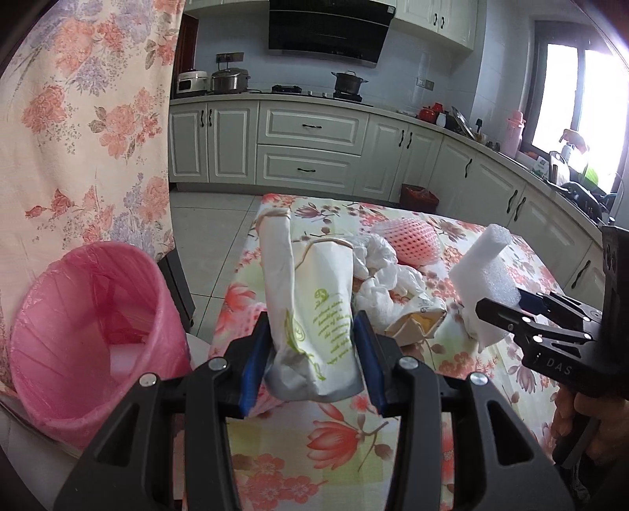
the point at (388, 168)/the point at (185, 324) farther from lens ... the point at (388, 168)
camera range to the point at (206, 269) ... 116.7 cm
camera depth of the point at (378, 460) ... 16.2 cm
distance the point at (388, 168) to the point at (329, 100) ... 65.7 cm
